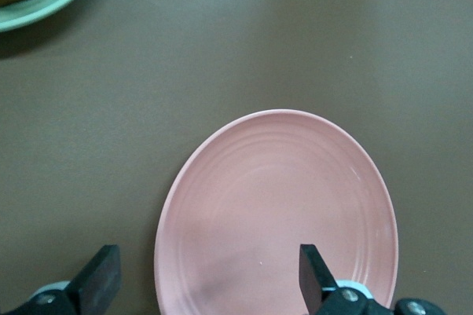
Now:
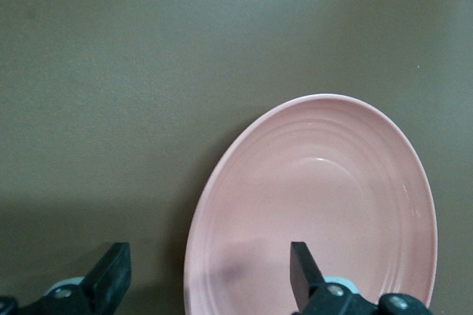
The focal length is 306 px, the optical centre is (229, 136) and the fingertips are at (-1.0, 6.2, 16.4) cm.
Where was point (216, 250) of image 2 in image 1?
[190, 268]
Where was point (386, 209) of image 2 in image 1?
[344, 193]
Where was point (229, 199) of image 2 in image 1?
[192, 222]
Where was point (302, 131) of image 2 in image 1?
[246, 147]
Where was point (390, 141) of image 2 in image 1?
[333, 136]
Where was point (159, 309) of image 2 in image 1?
out of view
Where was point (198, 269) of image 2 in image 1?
[175, 290]
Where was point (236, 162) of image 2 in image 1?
[188, 189]
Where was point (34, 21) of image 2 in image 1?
out of view
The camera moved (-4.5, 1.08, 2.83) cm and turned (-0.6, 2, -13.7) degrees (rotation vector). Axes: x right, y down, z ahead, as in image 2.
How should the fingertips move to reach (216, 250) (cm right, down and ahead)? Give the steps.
Match in image 1: (190, 268)
Lens distortion: small
Corrected for the turn = (190, 268) rotated by (0.6, -2, 13.7) degrees = (149, 251)
Shift in x = 149 - 216 = -67 px
Pixels from centre = 149 - 229 = -80 px
Depth = (focal length × move right - pixels from centre × move ahead) / shift = (306 × (-4.5) - (-80) × 2.83) / (-67) = (-1377 - (-226.4)) / (-67) = -1150.6 / (-67) = 17.2 cm
Right of the camera = (x - centre x) × depth / focal length = (216 - 229) × 17.2 / 306 = -0.7 cm
Down from the camera = (y - centre y) × depth / focal length = (250 - 136) × 17.2 / 306 = 6.4 cm
Offset = (right, down, depth) - fingertips = (-0.7, 6.4, 17.2) - (-1.0, 6.2, 16.4) = (0.3, 0.2, 0.8) cm
Between the fingers? maybe
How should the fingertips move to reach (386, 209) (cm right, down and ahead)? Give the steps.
Match in image 1: (344, 193)
Lens distortion: small
Corrected for the turn = (344, 193) rotated by (0.6, -2, 13.7) degrees = (316, 213)
Shift in x = 316 - 386 = -70 px
Pixels from centre = 316 - 229 = 87 px
Depth = (focal length × move right - pixels from centre × move ahead) / shift = (306 × (-4.5) - 87 × 2.83) / (-70) = (-1377 - 246.21) / (-70) = -1623.21 / (-70) = 23.2 cm
Right of the camera ≈ 12.0 cm
Down from the camera ≈ 5.6 cm
Offset = (right, down, depth) - fingertips = (12.0, 5.6, 23.2) - (-1.0, 6.2, 16.4) = (13.0, -0.6, 6.8) cm
Between the fingers? no
